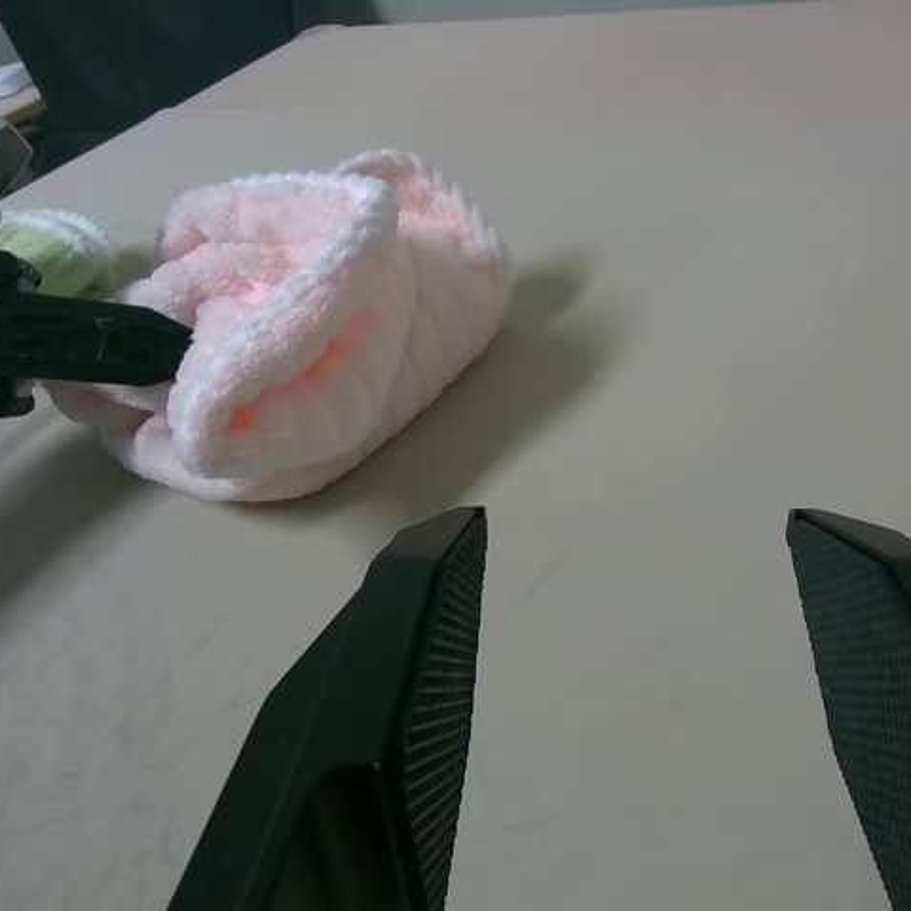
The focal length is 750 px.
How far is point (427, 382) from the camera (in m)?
0.266
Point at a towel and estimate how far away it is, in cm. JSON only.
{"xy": [338, 293], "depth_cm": 22.0}
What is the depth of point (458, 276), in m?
0.266
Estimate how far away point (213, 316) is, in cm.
25.7
